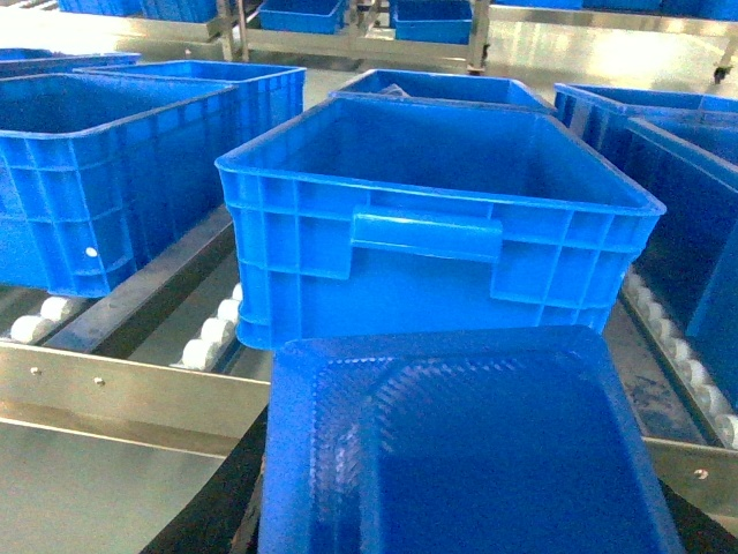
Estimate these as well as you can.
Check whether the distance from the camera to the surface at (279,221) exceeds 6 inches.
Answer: Yes
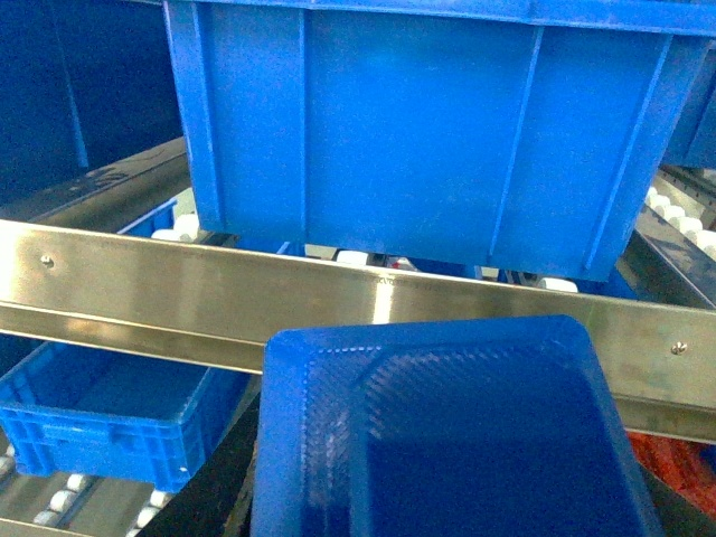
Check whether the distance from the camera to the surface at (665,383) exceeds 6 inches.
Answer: Yes
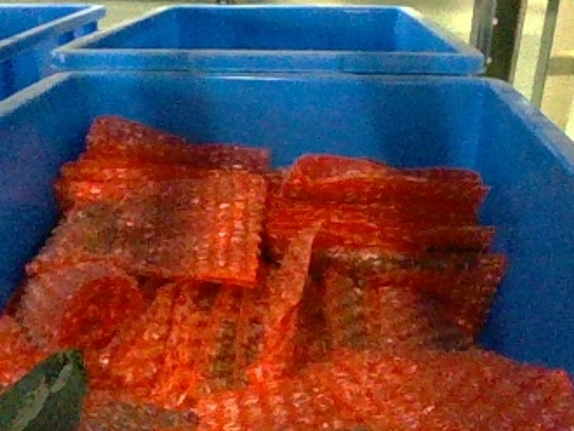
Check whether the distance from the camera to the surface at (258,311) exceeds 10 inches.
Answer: Yes
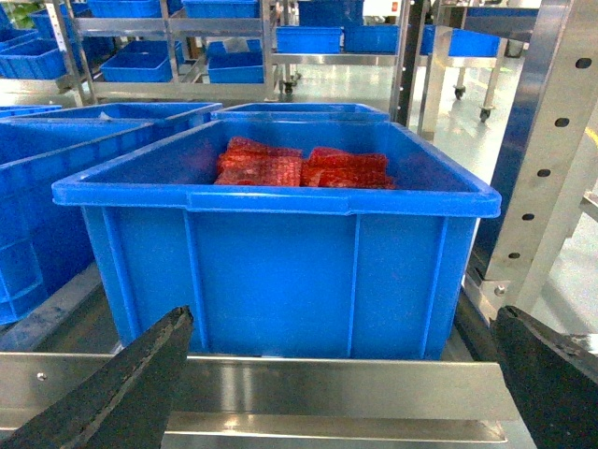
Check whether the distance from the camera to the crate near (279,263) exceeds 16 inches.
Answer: No
